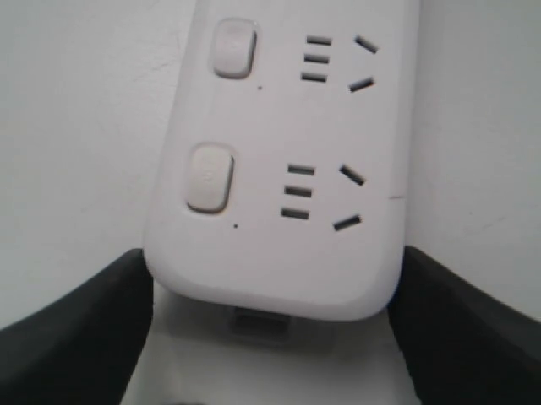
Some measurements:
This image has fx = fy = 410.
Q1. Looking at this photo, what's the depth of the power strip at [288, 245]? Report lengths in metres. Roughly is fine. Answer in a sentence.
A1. The power strip at [288, 245] appears at a camera distance of 0.10 m.

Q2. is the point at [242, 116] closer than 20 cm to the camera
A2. Yes.

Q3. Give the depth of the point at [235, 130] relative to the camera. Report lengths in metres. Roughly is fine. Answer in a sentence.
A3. In this image, the depth of the point at [235, 130] is roughly 0.11 m.

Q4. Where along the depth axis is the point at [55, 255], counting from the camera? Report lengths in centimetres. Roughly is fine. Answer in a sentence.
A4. Along the camera's viewing axis, the point at [55, 255] is 14 cm out.

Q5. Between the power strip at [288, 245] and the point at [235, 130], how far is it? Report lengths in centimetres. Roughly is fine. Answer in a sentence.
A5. distance from the point at [235, 130] to the power strip at [288, 245] is roughly 3 cm

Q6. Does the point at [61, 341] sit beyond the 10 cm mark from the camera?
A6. No.

